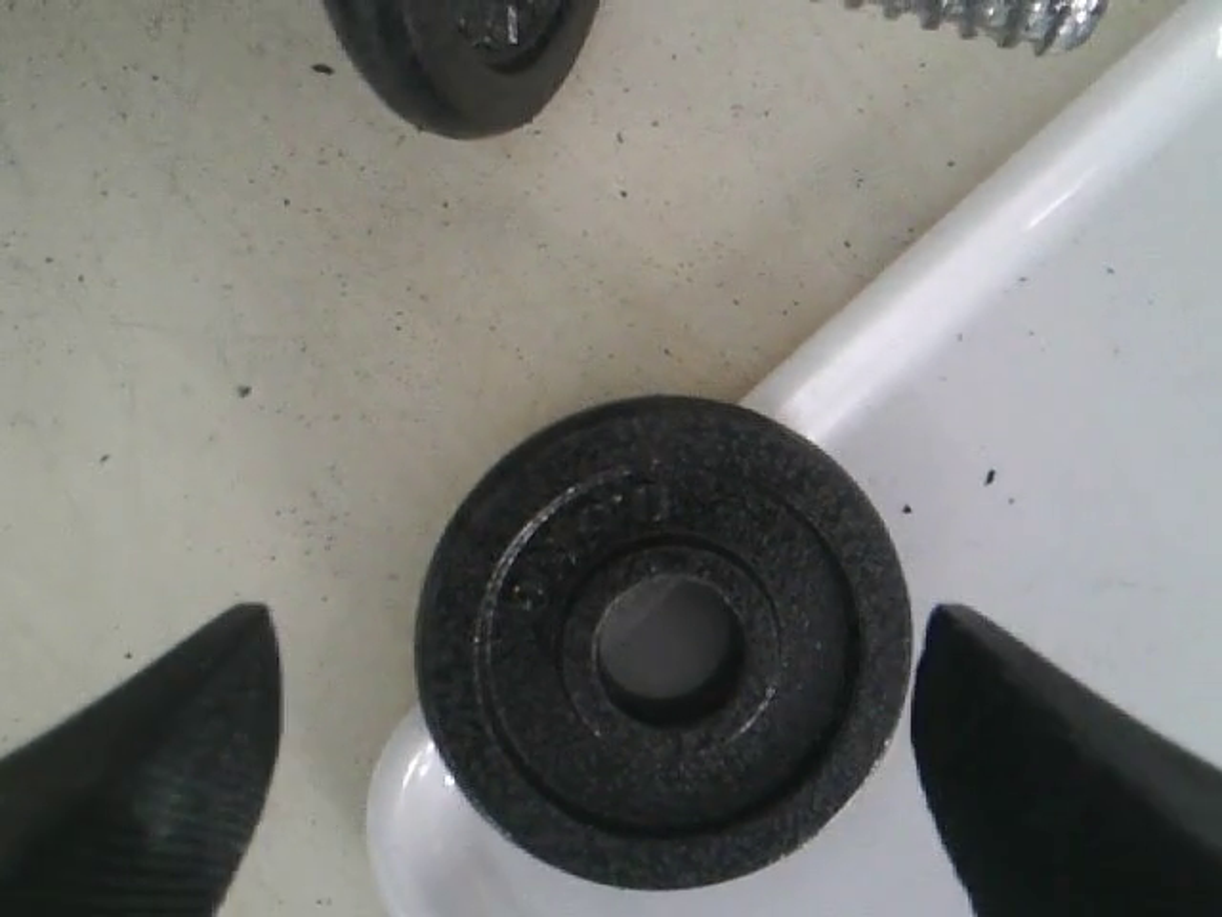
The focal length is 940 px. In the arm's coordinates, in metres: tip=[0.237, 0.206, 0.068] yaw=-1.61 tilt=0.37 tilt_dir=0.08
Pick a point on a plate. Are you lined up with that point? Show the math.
Plate: pixel (663, 640)
Where the gripper would land: (610, 604)
Error right in the picture ≈ 0.010 m
Error up in the picture ≈ -0.010 m
Picture right, in the arm's axes = (cos(yaw), sin(yaw)) = (cos(-1.61), sin(-1.61)) = (-0.039, -0.999)
Picture up, in the arm's axes = (-sin(yaw), cos(yaw)) = (0.999, -0.039)
Move = error right × picture right + error up × picture up = 0.010 × (-0.039, -0.999) + (-0.010) × (0.999, -0.039) = (-0.010, -0.010) m
New position = tip + move = (0.237, 0.206) + (-0.010, -0.010) = (0.227, 0.196) m
Distance to move = √((-0.010)² + (-0.010)²) = 0.014 m
Lined up (within 0.02 m)? 0.014 < 0.02, so yes
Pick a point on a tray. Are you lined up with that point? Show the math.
Tray: pixel (1146, 383)
Where the gripper would land: (610, 604)
Error right in the picture ≈ 0.103 m
Error up in the picture ≈ 0.042 m
Picture right, in the arm's axes = (cos(yaw), sin(yaw)) = (cos(-1.61), sin(-1.61)) = (-0.039, -0.999)
Picture up, in the arm's axes = (-sin(yaw), cos(yaw)) = (0.999, -0.039)
Move = error right × picture right + error up × picture up = 0.103 × (-0.039, -0.999) + 0.042 × (0.999, -0.039) = (0.038, -0.105) m
New position = tip + move = (0.237, 0.206) + (0.038, -0.105) = (0.275, 0.101) m
Distance to move = √(0.038² + (-0.105)²) = 0.112 m
Lined up (within 0.02 m)? 0.112 ≥ 0.02, so no
